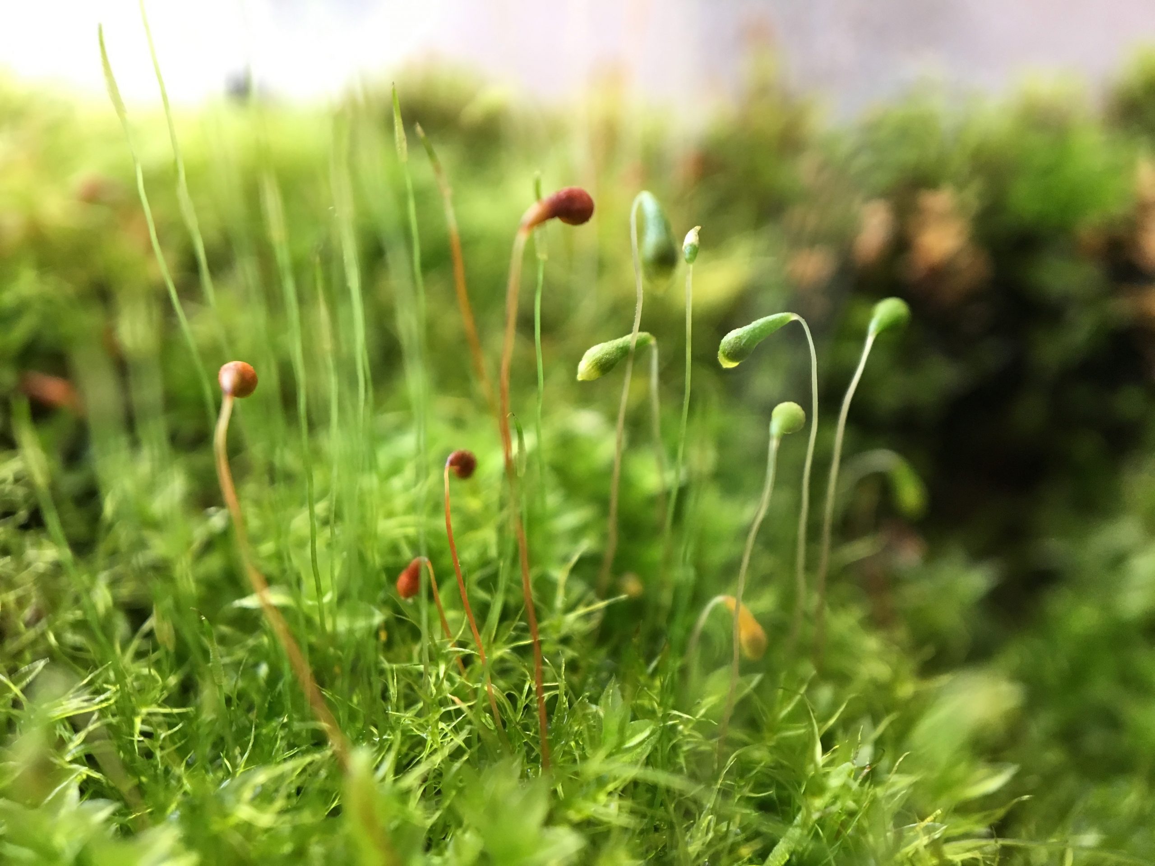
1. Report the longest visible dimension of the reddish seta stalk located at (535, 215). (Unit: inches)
About 0.8 inches
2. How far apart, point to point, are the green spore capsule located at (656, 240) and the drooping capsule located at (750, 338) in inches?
About 0.2 inches
